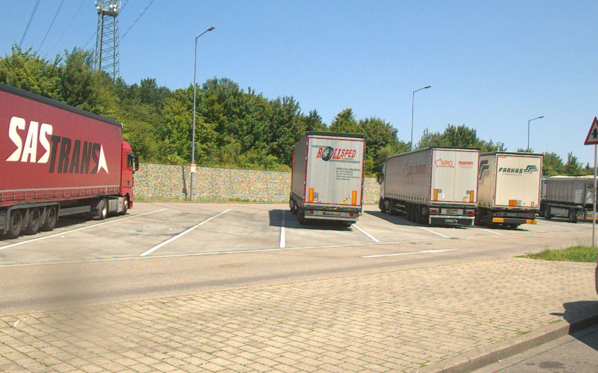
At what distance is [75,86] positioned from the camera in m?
44.6

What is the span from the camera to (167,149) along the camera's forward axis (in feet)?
165

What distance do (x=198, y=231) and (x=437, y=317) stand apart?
16104 millimetres

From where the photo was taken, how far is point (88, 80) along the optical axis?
44969mm

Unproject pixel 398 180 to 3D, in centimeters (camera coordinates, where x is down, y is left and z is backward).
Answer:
(-37, -650, -4052)

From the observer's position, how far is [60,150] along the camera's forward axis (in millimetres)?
20497

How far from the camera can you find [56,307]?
799cm

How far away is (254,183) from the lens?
176ft

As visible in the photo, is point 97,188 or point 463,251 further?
point 97,188

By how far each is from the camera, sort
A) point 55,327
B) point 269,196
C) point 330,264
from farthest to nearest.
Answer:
point 269,196, point 330,264, point 55,327

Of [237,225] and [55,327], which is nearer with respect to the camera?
[55,327]

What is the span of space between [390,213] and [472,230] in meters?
12.8

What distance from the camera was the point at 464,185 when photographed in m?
32.2

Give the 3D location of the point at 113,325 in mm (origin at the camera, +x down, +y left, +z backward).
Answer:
(1389, 1940, -6475)

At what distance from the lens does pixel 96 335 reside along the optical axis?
237 inches

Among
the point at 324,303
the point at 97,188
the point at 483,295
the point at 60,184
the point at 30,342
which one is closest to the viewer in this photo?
the point at 30,342

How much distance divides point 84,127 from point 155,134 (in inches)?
1180

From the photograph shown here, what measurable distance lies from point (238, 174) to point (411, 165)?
19363 mm

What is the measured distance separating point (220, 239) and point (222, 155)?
3427cm

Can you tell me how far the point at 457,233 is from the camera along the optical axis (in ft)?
92.2

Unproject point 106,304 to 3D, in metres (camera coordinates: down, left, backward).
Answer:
(1.36, 2.33, -7.49)

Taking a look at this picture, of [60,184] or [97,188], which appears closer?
[60,184]

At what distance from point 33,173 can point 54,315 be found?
12.8 m
